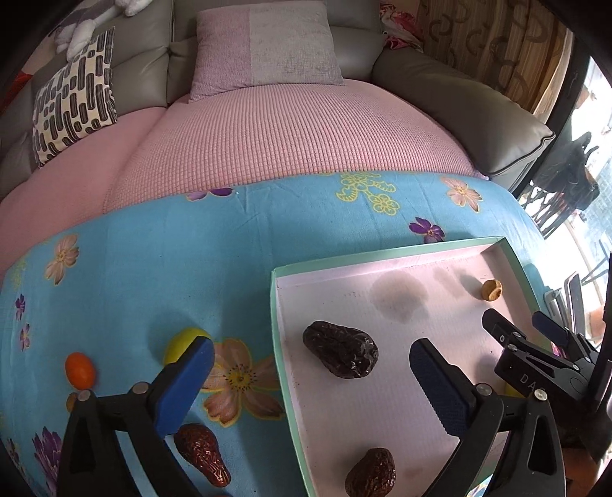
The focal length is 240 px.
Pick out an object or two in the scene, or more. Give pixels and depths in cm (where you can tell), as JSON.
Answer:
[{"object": "lilac cushion", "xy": [264, 46]}, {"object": "glossy brown date", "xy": [203, 459]}, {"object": "orange kumquat", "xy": [79, 369]}, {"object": "dark wrinkled date", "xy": [340, 354], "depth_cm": 14.9}, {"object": "small tan fruit", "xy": [492, 289], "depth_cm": 19.9}, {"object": "yellow fruit", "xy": [184, 342]}]

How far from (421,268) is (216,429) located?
0.790 ft

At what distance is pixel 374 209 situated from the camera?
0.259 meters

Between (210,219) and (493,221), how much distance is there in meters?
0.399

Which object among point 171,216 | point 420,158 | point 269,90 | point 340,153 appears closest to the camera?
point 171,216

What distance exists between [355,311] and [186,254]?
17.2 centimetres

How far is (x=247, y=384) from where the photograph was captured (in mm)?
164

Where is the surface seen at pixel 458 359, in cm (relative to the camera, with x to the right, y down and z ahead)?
(14.0, 8.4, 17.8)

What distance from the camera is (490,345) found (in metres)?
0.184

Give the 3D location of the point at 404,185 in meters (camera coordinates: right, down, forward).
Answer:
(0.129, -0.115, 0.287)

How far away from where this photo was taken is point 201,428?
126mm

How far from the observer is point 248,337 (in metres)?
0.183

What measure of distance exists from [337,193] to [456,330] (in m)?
0.200

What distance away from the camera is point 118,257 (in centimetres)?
20.2

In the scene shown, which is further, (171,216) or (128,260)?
(171,216)

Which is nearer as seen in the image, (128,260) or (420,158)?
(128,260)

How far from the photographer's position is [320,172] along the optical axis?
31.9cm

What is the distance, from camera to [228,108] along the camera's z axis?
1.221 ft
